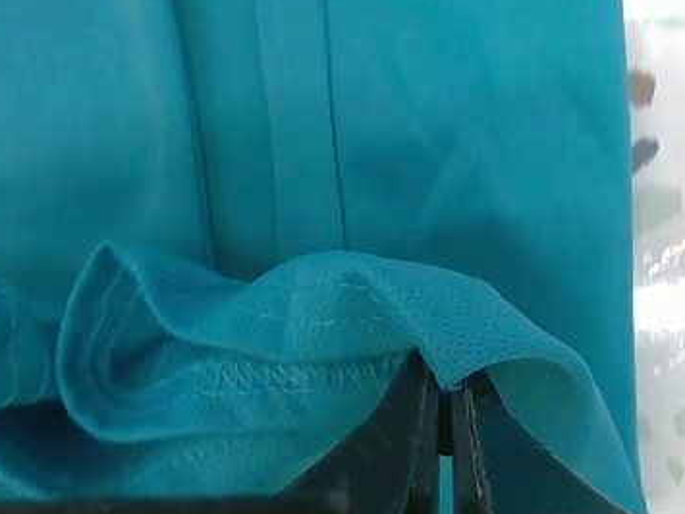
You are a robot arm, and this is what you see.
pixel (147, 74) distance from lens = 21.1 cm.
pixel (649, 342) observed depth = 21.1 cm.
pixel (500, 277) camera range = 20.4 cm.
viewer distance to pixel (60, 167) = 22.3 cm.
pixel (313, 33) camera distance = 20.3 cm.
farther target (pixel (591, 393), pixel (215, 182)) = Pixel (215, 182).
